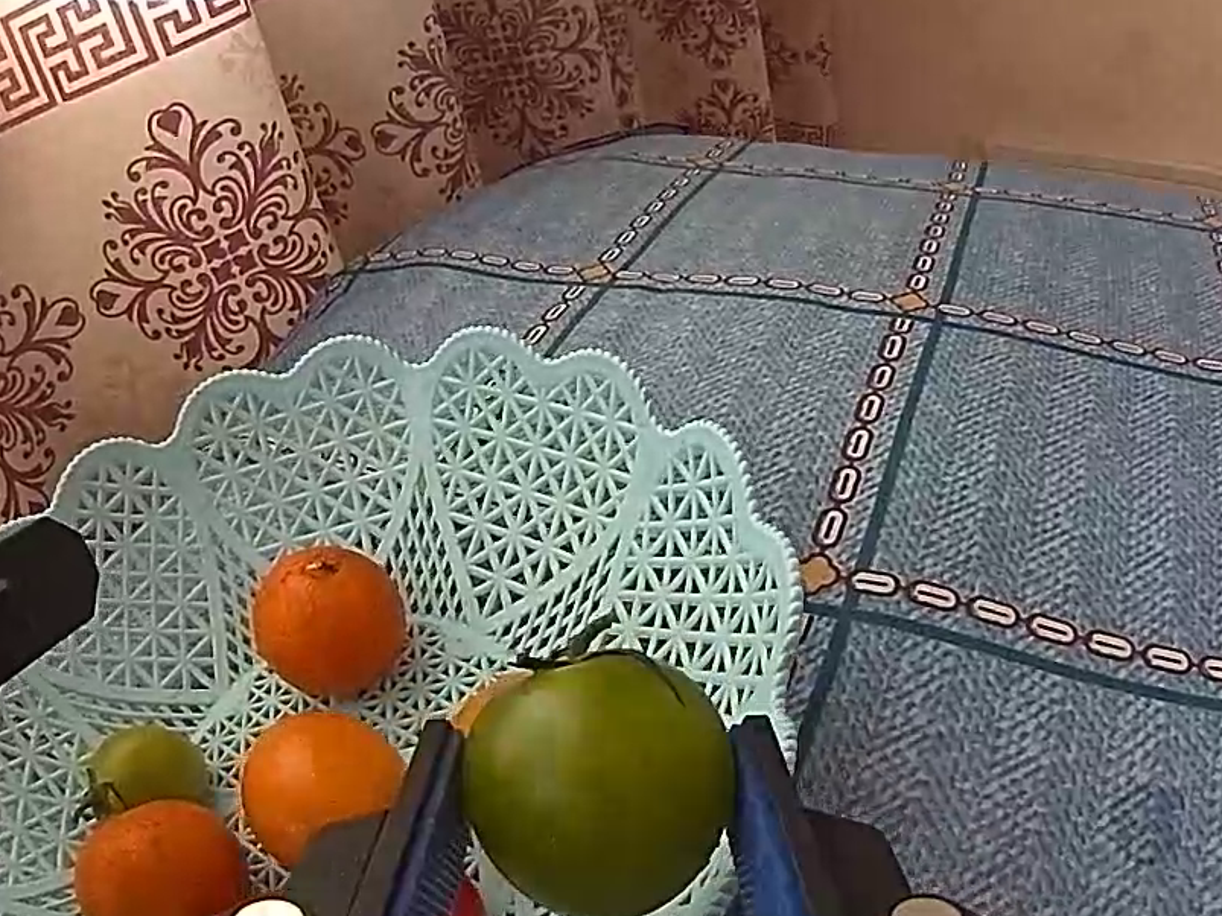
> From the camera's view, which way should the green tomato at (143, 763) be slid if it is meant to get closer to the orange fruit at (329, 626) sideways: right or left?
right
> If the arm must stay on the far side of the orange fruit at (329, 626) from the green tomato at (143, 763), which side of the orange fruit at (329, 626) should it be on, left or right?
right
